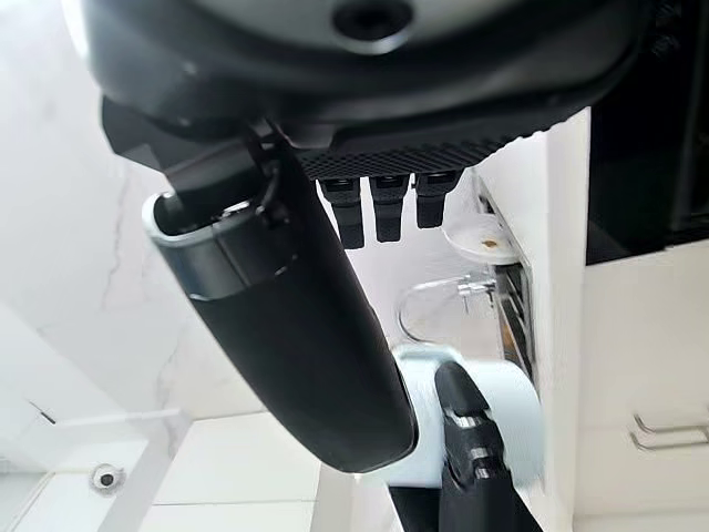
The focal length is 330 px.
Tell which is farther away: the spot at pixel 183,272 or the spot at pixel 108,280.
1: the spot at pixel 183,272
2: the spot at pixel 108,280
2: the spot at pixel 108,280
Estimate the distance that separates the spot at pixel 246,508 and the spot at pixel 448,130.
1: 72.9 cm
2: 38.8 cm
3: 136.9 cm
4: 20.7 cm
3: 136.9 cm
Is the spot at pixel 233,294 or is the spot at pixel 4,85 the farther one from the camera?
1: the spot at pixel 4,85
2: the spot at pixel 233,294
1: the spot at pixel 4,85
Out of the spot at pixel 448,130 and the spot at pixel 246,508, which is closer in?
1: the spot at pixel 448,130
2: the spot at pixel 246,508
1: the spot at pixel 448,130
